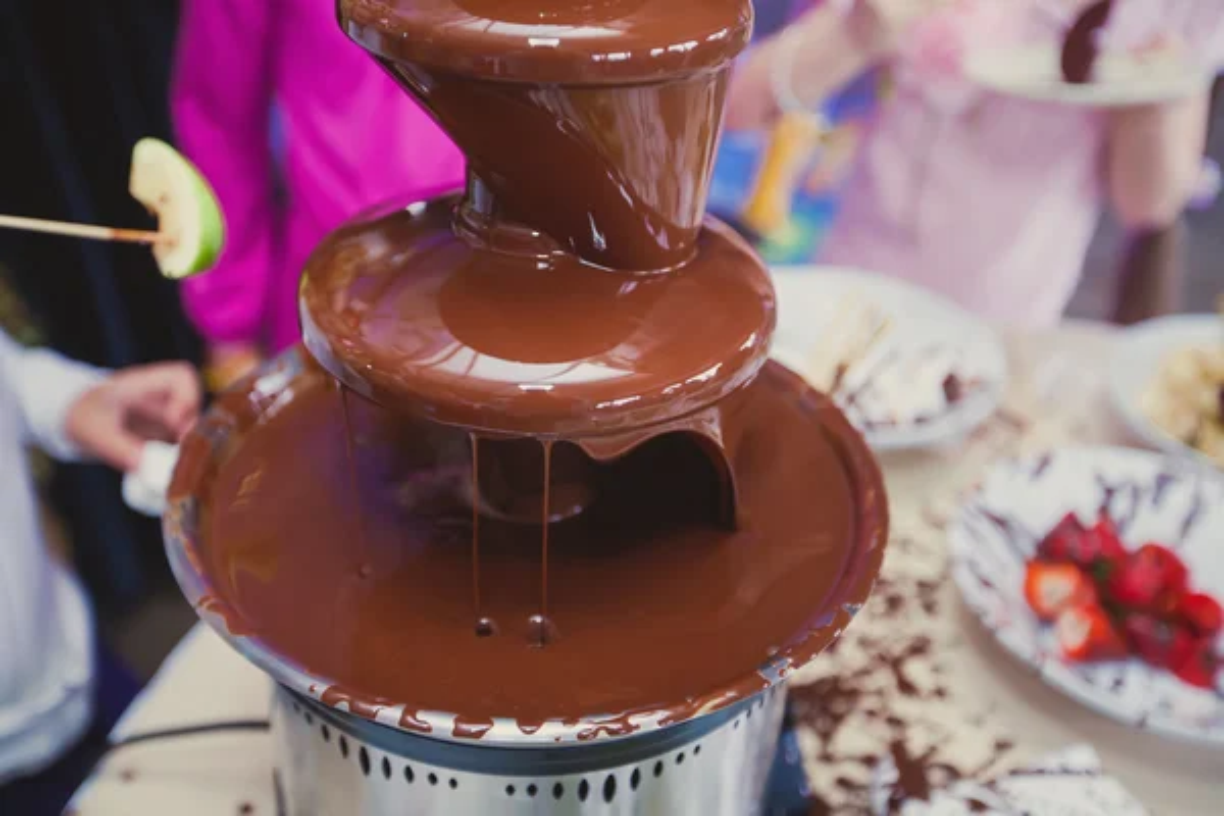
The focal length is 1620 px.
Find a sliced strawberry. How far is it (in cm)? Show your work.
Location: (1055, 588)
Opposite edges: (1025, 588), (1094, 588)
Size in pixels = 1094 − 1025 = 69 px
Actual size ≈ 3.9 cm
Distance = focal length × actual size ÷ size in pixels = 1620 × 3.9 ÷ 69 = 91.6 cm
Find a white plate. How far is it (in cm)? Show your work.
Location: (1098, 92)
Opposite edges: (965, 70), (1210, 84)
Size in pixels = √((1210 − 965)² + (84 − 70)²) = 245 px
Actual size ≈ 18.5 cm
Distance = focal length × actual size ÷ size in pixels = 1620 × 18.5 ÷ 245 = 122.3 cm
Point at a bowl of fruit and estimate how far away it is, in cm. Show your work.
Location: (1104, 580)
Opposite edges: (1000, 464), (1222, 743)
Size in pixels = √((1222 − 1000)² + (743 − 464)²) = 357 px
Actual size ≈ 20.0 cm
Distance = focal length × actual size ÷ size in pixels = 1620 × 20.0 ÷ 357 = 90.8 cm
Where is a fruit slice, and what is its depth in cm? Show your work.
Location: (178, 209)
Opposite edges: (149, 139), (202, 270)
Size in pixels = √((202 − 149)² + (270 − 139)²) = 141 px
Actual size ≈ 5.7 cm
Distance = focal length × actual size ÷ size in pixels = 1620 × 5.7 ÷ 141 = 65.5 cm
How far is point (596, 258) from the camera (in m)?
0.643
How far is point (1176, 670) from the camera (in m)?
0.879
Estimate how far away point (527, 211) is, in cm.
63.7
